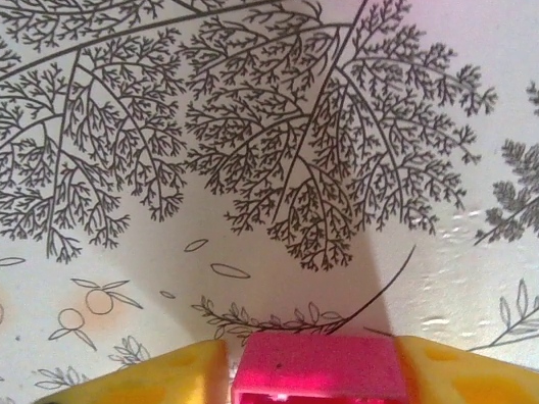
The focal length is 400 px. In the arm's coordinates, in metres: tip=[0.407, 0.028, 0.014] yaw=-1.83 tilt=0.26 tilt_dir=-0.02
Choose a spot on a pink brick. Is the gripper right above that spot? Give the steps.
Pink brick: pixel (317, 395)
Spot straight below the gripper: (310, 357)
Gap right in the picture: about 0.002 m
Gap up in the picture: about 0.003 m
Picture right, in the arm's axes = (cos(yaw), sin(yaw)) = (cos(-1.83), sin(-1.83)) = (-0.256, -0.967)
Picture up, in the arm's axes = (-sin(yaw), cos(yaw)) = (0.967, -0.256)
Move = gap right * picture right + gap up * picture up = 0.002 * (-0.256, -0.967) + 0.003 * (0.967, -0.256) = (0.002, -0.003) m
New position = tip + move = (0.407, 0.028) + (0.002, -0.003) = (0.409, 0.025) m
Length of the move = sqrt(0.002^2 + (-0.003)^2) = 0.004 m
Lined up (within 0.02 m)? 0.004 < 0.02, so yes
